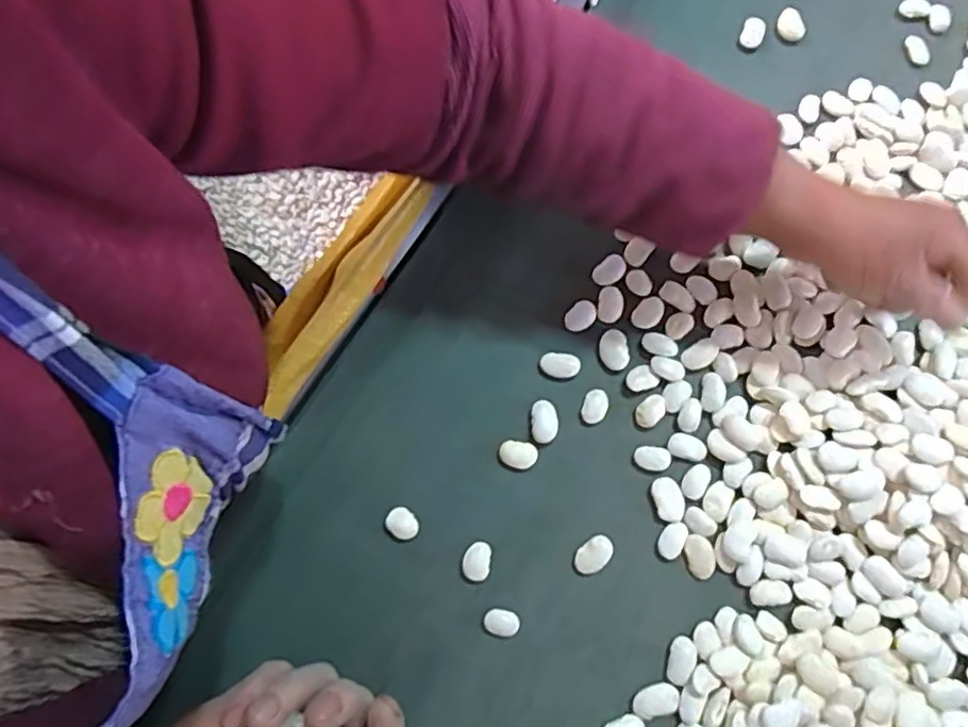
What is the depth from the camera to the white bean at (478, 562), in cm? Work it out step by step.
Edge pixels: (477, 541), (476, 583)
Physical size across the line of sight ≈ 2.5 cm
Size in pixels = √((477 − 476)² + (583 − 541)²) = 42 px
Focal length ≈ 650 px
Distance from the camera = focal length × physical size / size in pixels = 650 × 2.5 / 42 = 38.7 cm
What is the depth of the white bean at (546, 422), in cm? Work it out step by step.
Edge pixels: (544, 399), (544, 445)
Physical size across the line of sight ≈ 2.9 cm
Size in pixels = 445 − 399 = 46 px
Distance from the camera = focal length × physical size / size in pixels = 650 × 2.9 / 46 = 41.0 cm
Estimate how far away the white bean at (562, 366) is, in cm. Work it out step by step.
Edge pixels: (538, 364), (580, 369)
Physical size across the line of sight ≈ 2.8 cm
Size in pixels = √((580 − 538)² + (369 − 364)²) = 42 px
Distance from the camera = focal length × physical size / size in pixels = 650 × 2.8 / 42 = 43.3 cm
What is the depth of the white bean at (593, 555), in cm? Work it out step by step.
Edge pixels: (575, 571), (611, 540)
Physical size across the line of sight ≈ 2.8 cm
Size in pixels = √((611 − 575)² + (571 − 540)²) = 48 px
Distance from the camera = focal length × physical size / size in pixels = 650 × 2.8 / 48 = 37.9 cm
